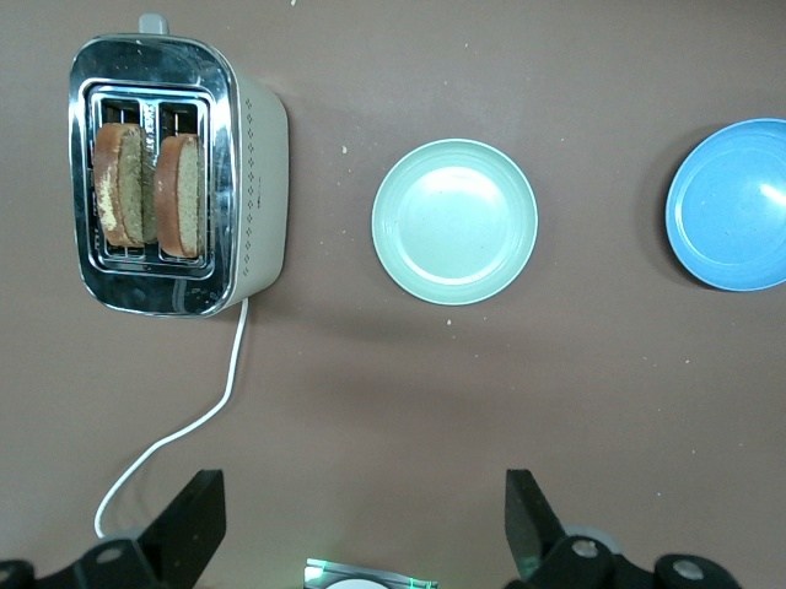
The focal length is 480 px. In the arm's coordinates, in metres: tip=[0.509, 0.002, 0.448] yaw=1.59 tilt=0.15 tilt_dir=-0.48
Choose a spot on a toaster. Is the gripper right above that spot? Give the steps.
Toaster: pixel (151, 79)
Spot straight below the gripper: (413, 273)
Error right in the image ≈ -0.216 m
Error up in the image ≈ 0.197 m
Image right, in the arm's axes = (cos(yaw), sin(yaw)) = (cos(1.59), sin(1.59)) = (-0.019, 1.000)
Image up, in the arm's axes = (-sin(yaw), cos(yaw)) = (-1.000, -0.019)
Move = error right * image right + error up * image up = -0.216 * (-0.019, 1.000) + 0.197 * (-1.000, -0.019) = (-0.193, -0.220) m
New position = tip + move = (0.509, 0.002) + (-0.193, -0.220) = (0.316, -0.218) m
Length of the move = sqrt((-0.193)^2 + (-0.220)^2) = 0.293 m
Lined up (within 0.02 m)? 0.293 >= 0.02, so no
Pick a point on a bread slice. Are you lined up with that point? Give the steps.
Bread slice: pixel (178, 168)
Spot straight below the gripper: (413, 273)
Error right in the image ≈ -0.181 m
Error up in the image ≈ 0.120 m
Image right, in the arm's axes = (cos(yaw), sin(yaw)) = (cos(1.59), sin(1.59)) = (-0.019, 1.000)
Image up, in the arm's axes = (-sin(yaw), cos(yaw)) = (-1.000, -0.019)
Move = error right * image right + error up * image up = -0.181 * (-0.019, 1.000) + 0.120 * (-1.000, -0.019) = (-0.117, -0.183) m
New position = tip + move = (0.509, 0.002) + (-0.117, -0.183) = (0.392, -0.181) m
Length of the move = sqrt((-0.117)^2 + (-0.183)^2) = 0.217 m
Lined up (within 0.02 m)? 0.217 >= 0.02, so no
